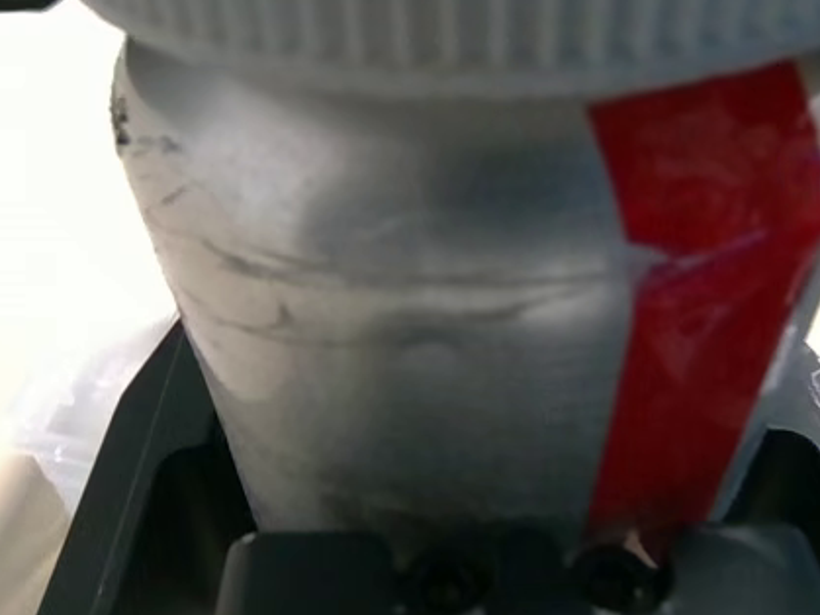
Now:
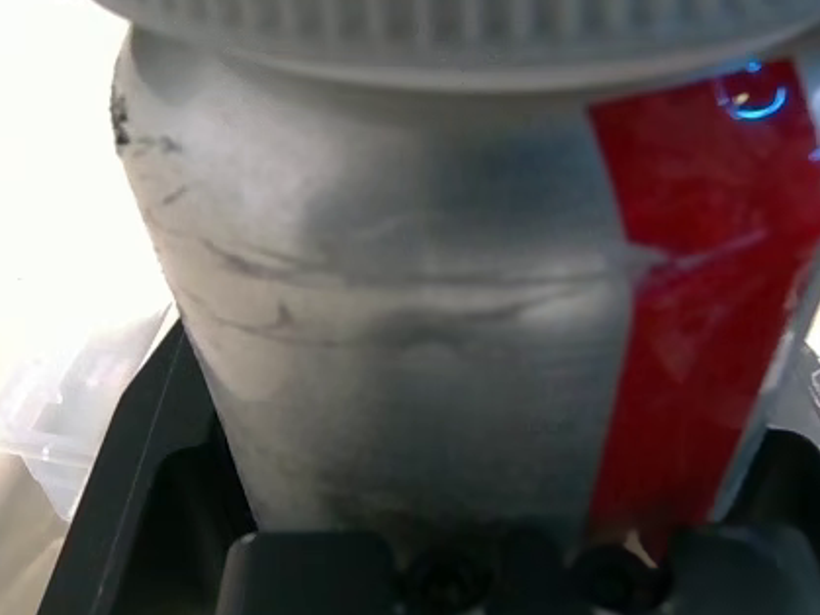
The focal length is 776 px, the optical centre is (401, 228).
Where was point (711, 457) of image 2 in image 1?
on the gripper
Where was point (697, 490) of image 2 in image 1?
on the gripper
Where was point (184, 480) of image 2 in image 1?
on the gripper
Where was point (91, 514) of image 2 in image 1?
on the gripper
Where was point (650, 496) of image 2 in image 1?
on the gripper
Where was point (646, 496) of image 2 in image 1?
on the gripper
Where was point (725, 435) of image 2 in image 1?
on the gripper
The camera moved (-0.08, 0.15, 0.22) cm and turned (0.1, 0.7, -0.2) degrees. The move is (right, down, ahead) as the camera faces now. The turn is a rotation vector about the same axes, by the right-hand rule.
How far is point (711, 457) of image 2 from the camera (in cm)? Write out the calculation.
Same point in image 1: it moves with the camera, so can't triangulate
Estimated depth ≈ 7.0 cm
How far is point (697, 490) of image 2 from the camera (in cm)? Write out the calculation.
Same point in image 1: it moves with the camera, so can't triangulate
Estimated depth ≈ 7.2 cm
